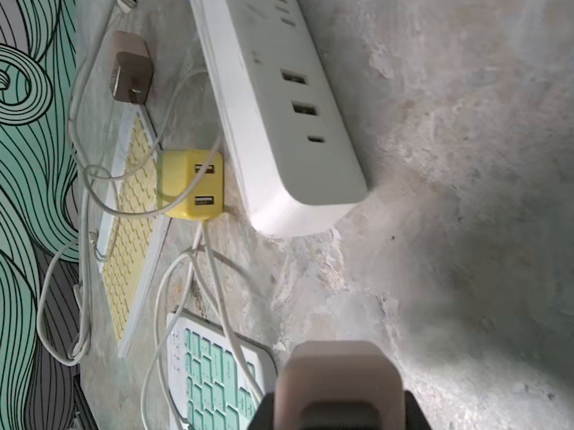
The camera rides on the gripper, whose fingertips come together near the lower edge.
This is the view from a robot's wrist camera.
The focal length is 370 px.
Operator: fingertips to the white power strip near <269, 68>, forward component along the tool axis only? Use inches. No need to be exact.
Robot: About 3 in.
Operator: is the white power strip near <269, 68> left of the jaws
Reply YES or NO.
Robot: YES
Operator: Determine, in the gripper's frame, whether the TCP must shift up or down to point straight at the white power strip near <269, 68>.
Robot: Go up.
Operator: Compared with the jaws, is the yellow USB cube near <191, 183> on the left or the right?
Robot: That's left.
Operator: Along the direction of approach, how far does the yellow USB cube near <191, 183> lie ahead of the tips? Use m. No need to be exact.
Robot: Roughly 0.13 m.
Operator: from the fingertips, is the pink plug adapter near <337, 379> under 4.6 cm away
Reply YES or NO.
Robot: YES
